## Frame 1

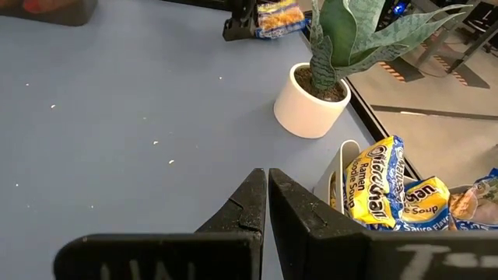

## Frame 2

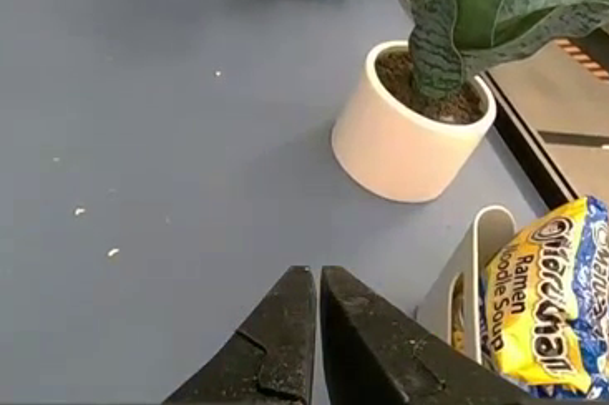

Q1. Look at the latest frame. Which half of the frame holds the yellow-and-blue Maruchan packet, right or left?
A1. Right

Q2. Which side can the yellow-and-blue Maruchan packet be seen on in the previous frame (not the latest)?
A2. Right

